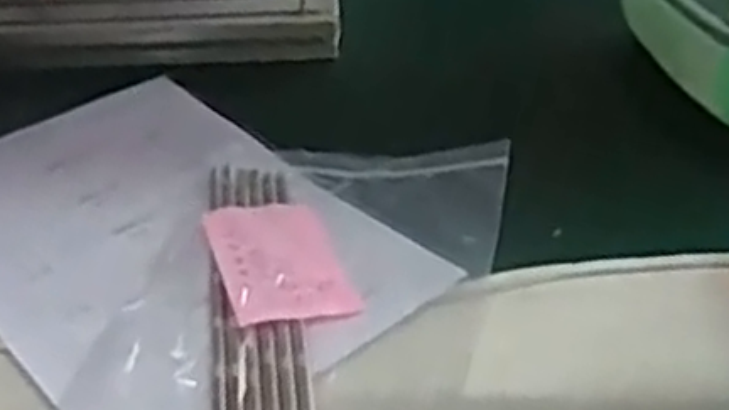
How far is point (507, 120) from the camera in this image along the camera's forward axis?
1.273m

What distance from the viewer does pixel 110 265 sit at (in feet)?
2.019

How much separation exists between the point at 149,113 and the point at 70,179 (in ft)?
0.290

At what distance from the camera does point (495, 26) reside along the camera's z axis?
1.260 m

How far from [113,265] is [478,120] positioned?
722 mm

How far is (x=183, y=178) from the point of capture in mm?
693

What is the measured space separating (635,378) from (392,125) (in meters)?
0.752

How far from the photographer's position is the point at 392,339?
56.4cm

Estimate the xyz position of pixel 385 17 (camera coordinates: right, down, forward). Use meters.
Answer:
(0.023, -0.207, 1.261)

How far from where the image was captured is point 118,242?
0.635m

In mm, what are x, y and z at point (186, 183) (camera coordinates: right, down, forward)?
(-109, -13, 689)

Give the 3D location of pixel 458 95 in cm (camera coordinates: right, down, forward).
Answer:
(10.3, -12.2, 127.7)

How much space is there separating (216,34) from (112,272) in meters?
0.267

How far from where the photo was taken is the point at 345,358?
55.1 cm

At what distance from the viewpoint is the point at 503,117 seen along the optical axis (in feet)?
4.169

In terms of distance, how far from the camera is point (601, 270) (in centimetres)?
60.7

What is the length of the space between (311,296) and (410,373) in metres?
0.072

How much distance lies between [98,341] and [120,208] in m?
0.128
